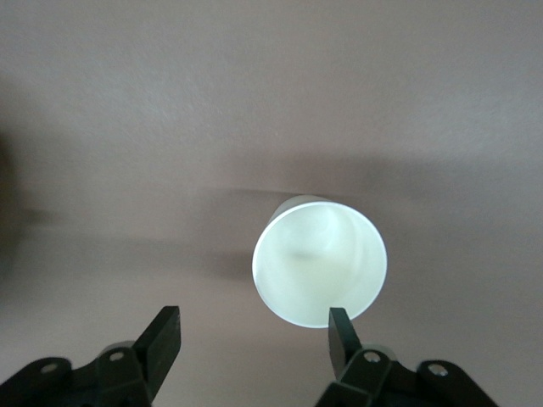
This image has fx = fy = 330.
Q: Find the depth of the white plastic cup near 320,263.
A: about 26 centimeters
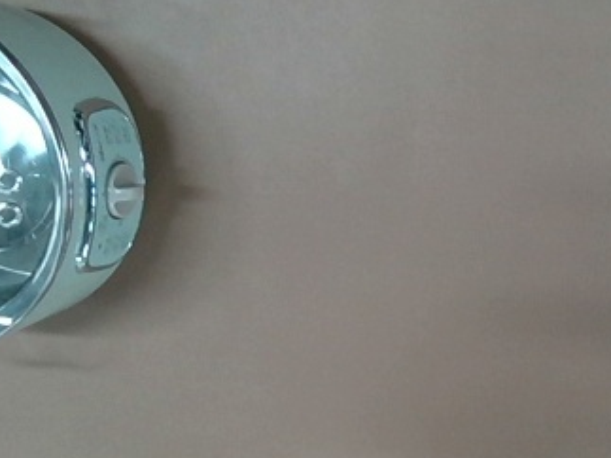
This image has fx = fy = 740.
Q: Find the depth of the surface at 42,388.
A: about 69 centimeters
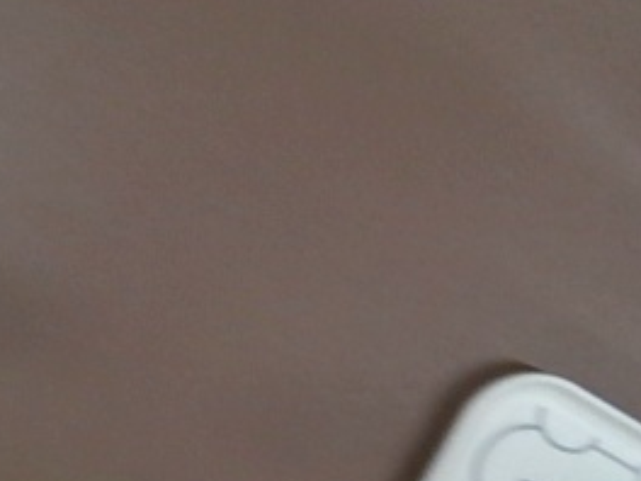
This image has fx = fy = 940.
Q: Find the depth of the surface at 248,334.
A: about 37 centimeters
